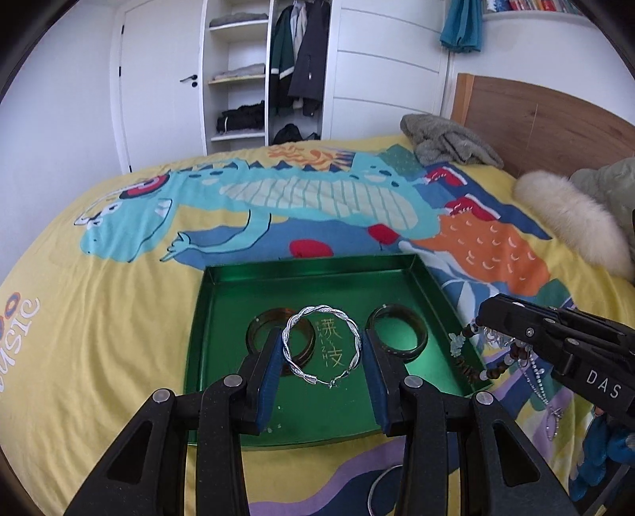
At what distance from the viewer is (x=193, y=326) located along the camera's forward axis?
22.6cm

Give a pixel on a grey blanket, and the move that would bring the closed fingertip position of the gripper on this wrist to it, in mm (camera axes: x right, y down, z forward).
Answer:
[449, 143], offset (387, -426, 476)

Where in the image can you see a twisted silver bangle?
(324,345)

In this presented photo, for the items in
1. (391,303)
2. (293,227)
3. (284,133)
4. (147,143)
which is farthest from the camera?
(147,143)

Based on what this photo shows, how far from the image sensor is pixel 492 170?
22.49 inches

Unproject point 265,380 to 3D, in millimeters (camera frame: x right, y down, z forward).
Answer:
(-21, 39, 80)

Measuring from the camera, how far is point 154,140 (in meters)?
1.53

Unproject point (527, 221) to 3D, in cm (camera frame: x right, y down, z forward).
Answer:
(42.3, -10.2, 36.7)

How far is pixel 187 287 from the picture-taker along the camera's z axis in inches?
11.87

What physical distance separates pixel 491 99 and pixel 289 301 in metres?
1.22

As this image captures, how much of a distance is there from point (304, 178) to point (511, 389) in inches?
24.10

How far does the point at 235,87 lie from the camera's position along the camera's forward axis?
1354mm

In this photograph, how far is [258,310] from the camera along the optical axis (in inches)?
11.36

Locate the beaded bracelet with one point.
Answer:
(468, 357)

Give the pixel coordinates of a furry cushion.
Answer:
(568, 222)

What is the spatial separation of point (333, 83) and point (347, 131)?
1.015ft

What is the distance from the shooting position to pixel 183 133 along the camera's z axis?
1.56 meters

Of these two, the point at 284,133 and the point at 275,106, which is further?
the point at 284,133

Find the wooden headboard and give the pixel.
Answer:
(548, 115)

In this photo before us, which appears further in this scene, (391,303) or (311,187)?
(311,187)

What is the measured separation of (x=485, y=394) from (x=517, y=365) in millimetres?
268

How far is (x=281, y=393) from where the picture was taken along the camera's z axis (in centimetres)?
21.5

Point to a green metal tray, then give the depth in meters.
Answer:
(214,318), 0.273 meters
